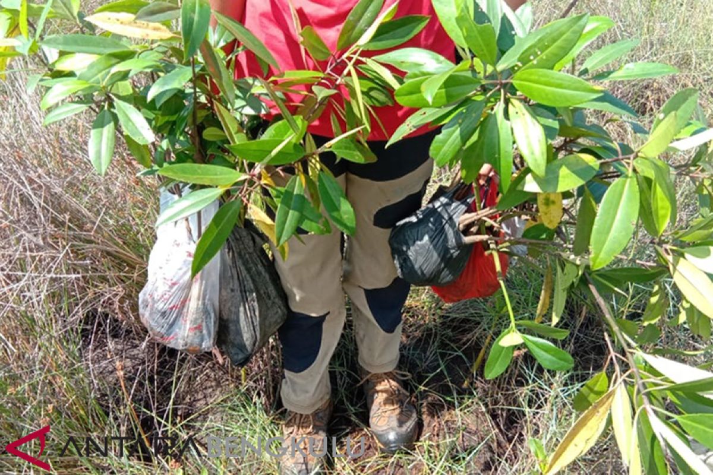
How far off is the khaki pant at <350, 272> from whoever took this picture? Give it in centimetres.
245.3 centimetres
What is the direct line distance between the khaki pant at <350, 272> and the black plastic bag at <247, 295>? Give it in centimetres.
32.4 centimetres
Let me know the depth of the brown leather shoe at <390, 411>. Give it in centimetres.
261.5 centimetres
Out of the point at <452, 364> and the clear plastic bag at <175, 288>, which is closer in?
the clear plastic bag at <175, 288>
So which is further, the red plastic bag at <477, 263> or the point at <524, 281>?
the point at <524, 281>
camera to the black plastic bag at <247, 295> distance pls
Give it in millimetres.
2244 millimetres
